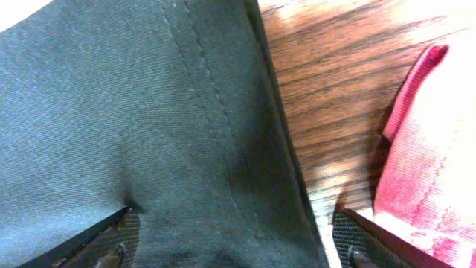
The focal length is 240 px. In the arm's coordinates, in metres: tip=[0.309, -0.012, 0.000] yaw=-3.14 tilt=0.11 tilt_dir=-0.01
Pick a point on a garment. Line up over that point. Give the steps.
Garment: at (143, 123)
Spot straight below the gripper: (236, 215)
Error right in the image ≈ -0.035 m
Error up in the image ≈ 0.037 m
Image right, in the arm's axes = (cos(yaw), sin(yaw)) = (cos(-3.14), sin(-3.14)) = (-1.000, -0.002)
Image up, in the arm's axes = (-sin(yaw), cos(yaw)) = (0.002, -1.000)
Move = error right * image right + error up * image up = -0.035 * (-1.000, -0.002) + 0.037 * (0.002, -1.000) = (0.035, -0.037) m
Goal = tip + move = (0.309, -0.012) + (0.035, -0.037) = (0.344, -0.049) m
Length of the move = sqrt(0.035^2 + (-0.037)^2) = 0.051 m
Lined up to begin with (within 0.02 m)? 0.051 >= 0.02, so no
